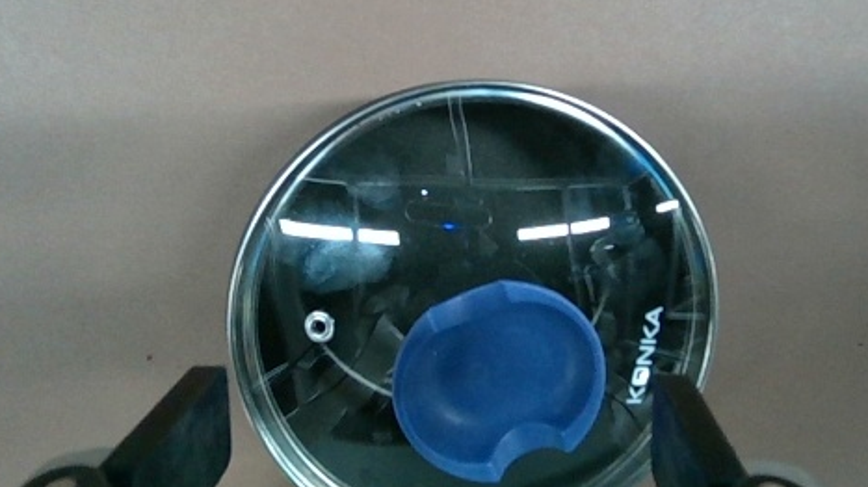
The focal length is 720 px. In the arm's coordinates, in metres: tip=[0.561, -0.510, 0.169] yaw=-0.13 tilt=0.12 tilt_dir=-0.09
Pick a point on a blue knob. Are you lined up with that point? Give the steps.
Blue knob: at (500, 385)
Spot straight below the gripper: (433, 347)
Gap right in the image ≈ 0.019 m
Gap up in the image ≈ -0.014 m
Image right, in the arm's axes = (cos(yaw), sin(yaw)) = (cos(-0.13), sin(-0.13)) = (0.992, -0.130)
Image up, in the arm's axes = (-sin(yaw), cos(yaw)) = (0.130, 0.992)
Move = gap right * image right + gap up * image up = 0.019 * (0.992, -0.130) + (-0.014) * (0.130, 0.992) = (0.017, -0.016) m
Goal = tip + move = (0.561, -0.510) + (0.017, -0.016) = (0.578, -0.526) m
Distance to move = sqrt(0.017^2 + (-0.016)^2) = 0.023 m
Lined up (within 0.02 m)? 0.023 >= 0.02, so no
